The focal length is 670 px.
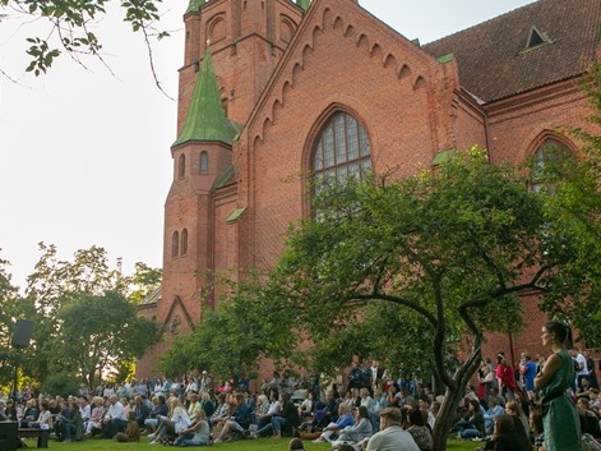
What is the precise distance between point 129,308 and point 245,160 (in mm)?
10418

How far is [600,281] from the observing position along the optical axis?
882 cm

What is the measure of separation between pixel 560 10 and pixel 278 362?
19.0 metres

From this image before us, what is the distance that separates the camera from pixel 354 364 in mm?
23902

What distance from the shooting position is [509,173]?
42.0 feet

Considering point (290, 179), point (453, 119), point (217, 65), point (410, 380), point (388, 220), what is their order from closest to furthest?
point (388, 220)
point (290, 179)
point (410, 380)
point (453, 119)
point (217, 65)

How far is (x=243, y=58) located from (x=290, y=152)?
11831 mm

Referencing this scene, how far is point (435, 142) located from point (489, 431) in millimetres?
11606

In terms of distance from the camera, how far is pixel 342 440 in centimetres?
1311

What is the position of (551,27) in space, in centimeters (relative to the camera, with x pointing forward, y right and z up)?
(2794, 1045, 823)

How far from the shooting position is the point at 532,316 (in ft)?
73.0

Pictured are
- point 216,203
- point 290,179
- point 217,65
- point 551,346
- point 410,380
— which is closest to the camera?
point 551,346

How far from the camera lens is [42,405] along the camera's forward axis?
22.7 m

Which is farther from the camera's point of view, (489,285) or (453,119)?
(453,119)

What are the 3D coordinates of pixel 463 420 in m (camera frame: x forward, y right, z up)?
(16.36, 3.89, -4.65)

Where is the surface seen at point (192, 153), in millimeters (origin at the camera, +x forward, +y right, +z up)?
(33698, -5489, 3620)

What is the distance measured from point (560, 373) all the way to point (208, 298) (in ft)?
81.8

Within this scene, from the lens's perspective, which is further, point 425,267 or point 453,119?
point 453,119

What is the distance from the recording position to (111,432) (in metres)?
19.3

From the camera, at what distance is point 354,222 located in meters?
12.0

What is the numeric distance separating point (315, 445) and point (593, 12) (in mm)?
21220

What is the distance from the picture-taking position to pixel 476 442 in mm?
14981

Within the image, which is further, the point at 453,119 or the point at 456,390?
the point at 453,119
